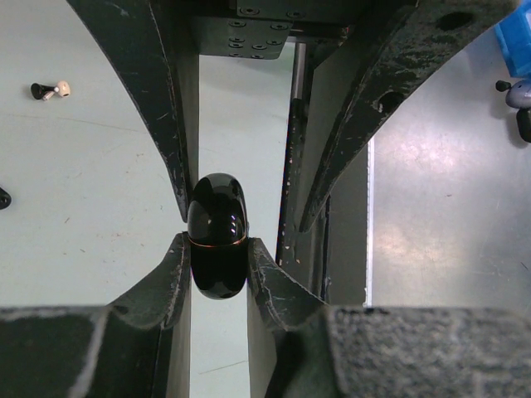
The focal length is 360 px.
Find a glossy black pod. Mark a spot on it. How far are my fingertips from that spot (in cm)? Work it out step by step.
Where the fingertips would meet: at (224, 245), depth ≈ 14.9 cm
Glossy black pod: at (216, 220), depth ≈ 12.8 cm
Ahead = object depth - fingertip depth = 12.8 - 14.9 = -2.1 cm
Right of the fingertips ≈ -0.2 cm
Down from the fingertips ≈ -1.2 cm
Distance = sqrt(ahead^2 + right^2 + down^2) = sqrt((-2.1)^2 + (-0.2)^2 + (-1.2)^2) = 2.4 cm
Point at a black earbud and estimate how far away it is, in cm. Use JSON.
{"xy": [2, 199], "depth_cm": 36.7}
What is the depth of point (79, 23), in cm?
45.2
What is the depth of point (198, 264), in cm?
11.0
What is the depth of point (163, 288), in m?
0.089
